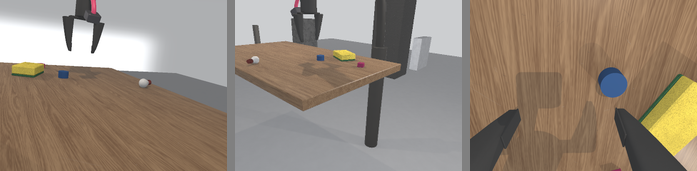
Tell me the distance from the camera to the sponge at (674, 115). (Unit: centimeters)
Around 19 centimeters
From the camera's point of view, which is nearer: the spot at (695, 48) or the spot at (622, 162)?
The spot at (695, 48)
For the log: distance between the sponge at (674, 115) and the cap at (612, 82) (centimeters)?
Around 9 centimeters
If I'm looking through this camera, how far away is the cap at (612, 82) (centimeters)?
Around 17 centimeters
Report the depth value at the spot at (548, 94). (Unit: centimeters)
Around 20 centimeters
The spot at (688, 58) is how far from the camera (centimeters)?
Around 19 centimeters
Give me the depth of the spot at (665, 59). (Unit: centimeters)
Around 19 centimeters
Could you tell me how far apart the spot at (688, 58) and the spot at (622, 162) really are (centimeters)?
Around 20 centimeters
